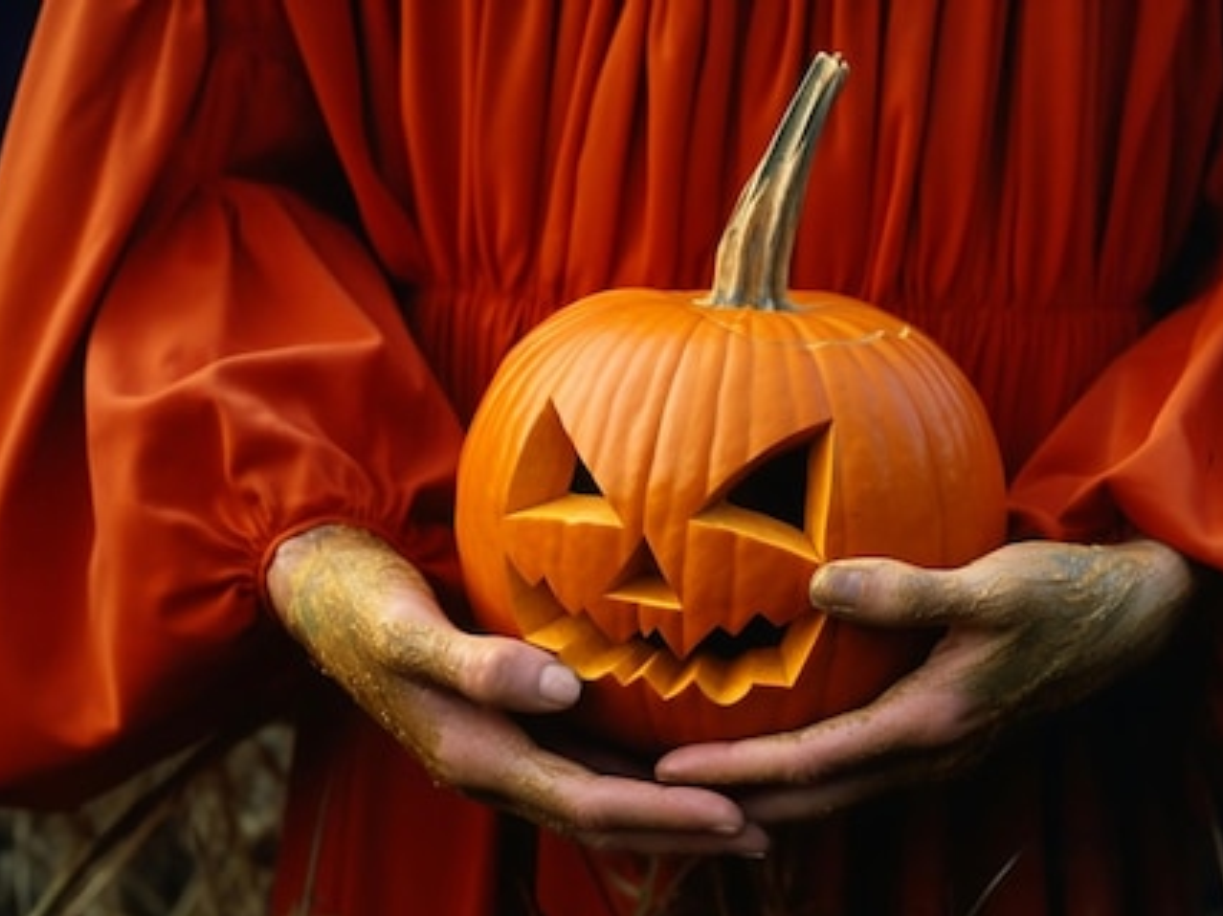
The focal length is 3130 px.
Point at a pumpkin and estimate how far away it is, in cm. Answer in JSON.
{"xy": [722, 480], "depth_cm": 96.2}
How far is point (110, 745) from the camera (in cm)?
104.0
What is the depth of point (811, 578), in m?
0.963
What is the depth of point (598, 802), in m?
0.950
